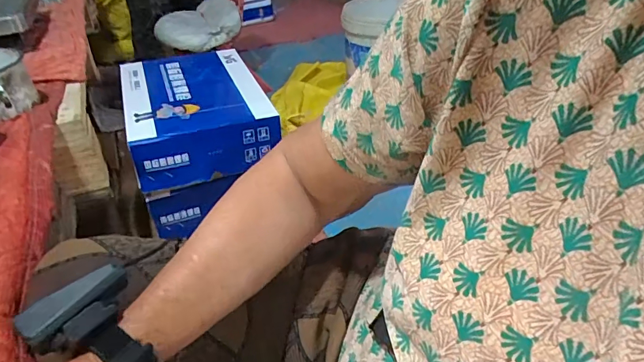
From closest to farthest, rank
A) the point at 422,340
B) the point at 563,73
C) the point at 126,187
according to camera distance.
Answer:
the point at 563,73
the point at 422,340
the point at 126,187

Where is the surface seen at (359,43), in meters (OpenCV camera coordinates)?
(0.132, -0.482, 1.514)

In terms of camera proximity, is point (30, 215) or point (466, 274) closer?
point (466, 274)

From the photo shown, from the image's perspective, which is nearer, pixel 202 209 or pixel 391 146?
pixel 391 146

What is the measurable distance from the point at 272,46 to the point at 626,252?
2267 millimetres

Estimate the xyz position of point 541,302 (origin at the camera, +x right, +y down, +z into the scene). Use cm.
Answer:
(11.2, 6.2, 22.0)

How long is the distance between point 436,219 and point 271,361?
243 millimetres

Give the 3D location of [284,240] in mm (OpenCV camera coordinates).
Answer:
(-33, 52, 379)

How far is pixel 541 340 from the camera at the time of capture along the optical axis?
218 millimetres

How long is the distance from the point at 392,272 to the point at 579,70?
0.550 feet

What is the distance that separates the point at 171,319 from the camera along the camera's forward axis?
310 mm

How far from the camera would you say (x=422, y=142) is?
28.2 centimetres

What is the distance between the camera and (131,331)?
11.66 inches

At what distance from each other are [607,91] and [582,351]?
0.122 m

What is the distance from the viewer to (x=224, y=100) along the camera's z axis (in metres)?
0.892

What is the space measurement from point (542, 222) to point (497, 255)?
29 mm

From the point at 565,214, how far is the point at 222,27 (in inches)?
66.01

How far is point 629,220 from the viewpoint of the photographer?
18.8 centimetres

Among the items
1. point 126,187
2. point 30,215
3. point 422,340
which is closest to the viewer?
point 422,340

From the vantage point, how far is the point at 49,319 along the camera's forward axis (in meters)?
0.283

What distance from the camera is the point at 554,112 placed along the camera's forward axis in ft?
0.708

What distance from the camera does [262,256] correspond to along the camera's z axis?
0.369 m
